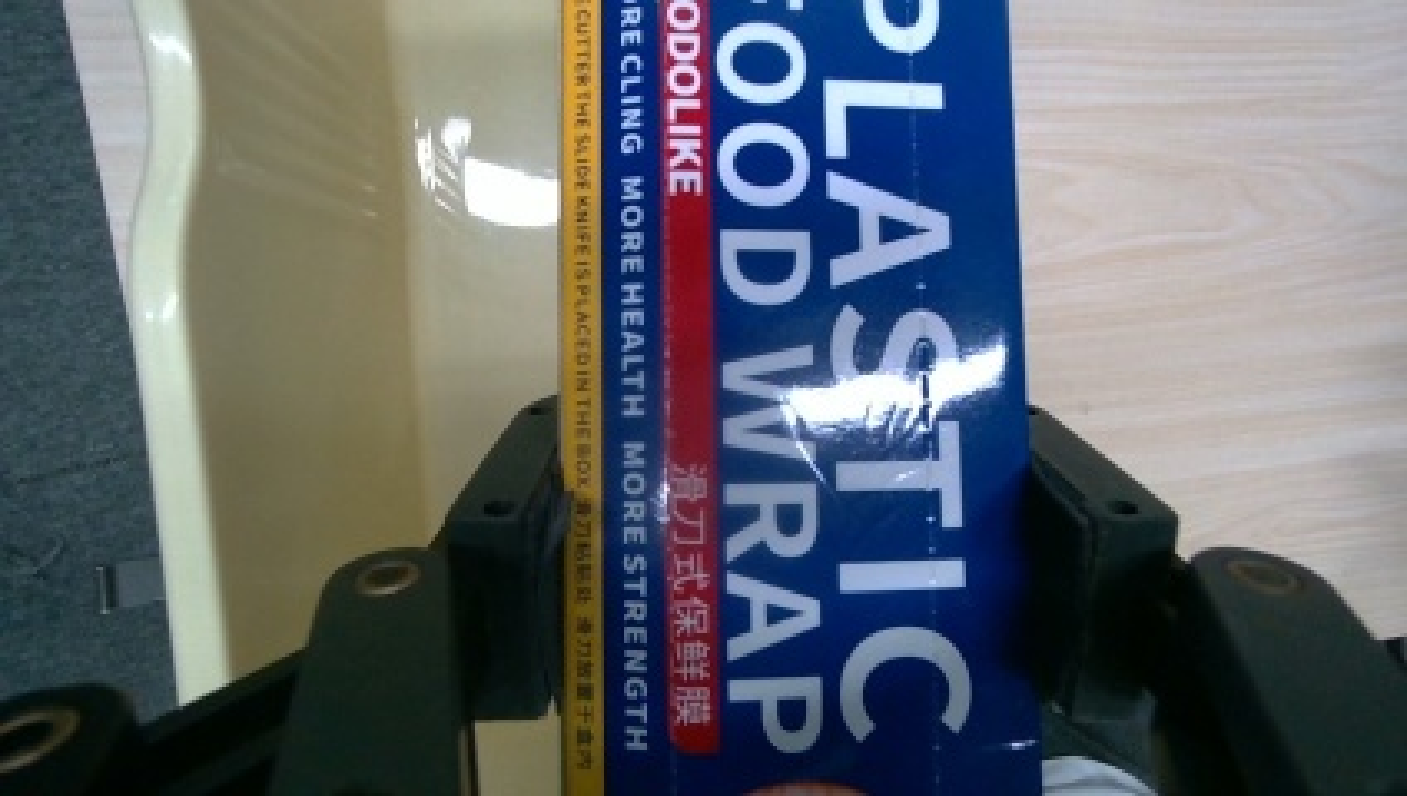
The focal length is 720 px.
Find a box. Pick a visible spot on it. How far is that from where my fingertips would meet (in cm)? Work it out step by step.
Where the fingertips would meet: at (765, 446), depth ≈ 11.4 cm
Box: at (794, 376), depth ≈ 8.4 cm
Ahead = object depth - fingertip depth = 8.4 - 11.4 = -3.0 cm
Right of the fingertips ≈ 0.1 cm
Down from the fingertips ≈ -1.0 cm
Straight-line distance = sqrt(ahead^2 + right^2 + down^2) = sqrt((-3.0)^2 + 0.1^2 + (-1.0)^2) = 3.2 cm
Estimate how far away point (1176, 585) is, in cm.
7.2
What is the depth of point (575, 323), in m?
0.084
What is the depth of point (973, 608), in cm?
8.3
